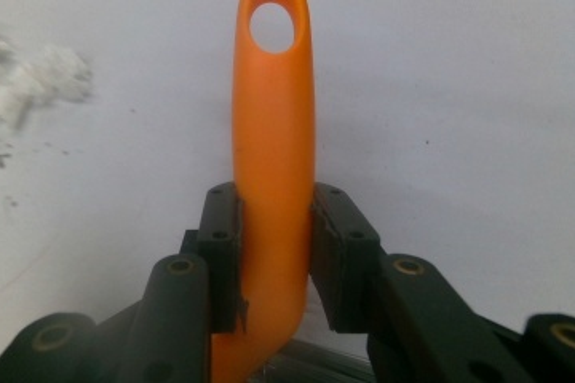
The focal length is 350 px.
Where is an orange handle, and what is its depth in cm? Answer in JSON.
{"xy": [273, 117], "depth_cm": 8.2}
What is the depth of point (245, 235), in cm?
9.0
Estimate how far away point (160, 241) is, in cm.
14.0
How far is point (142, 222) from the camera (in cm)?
14.4
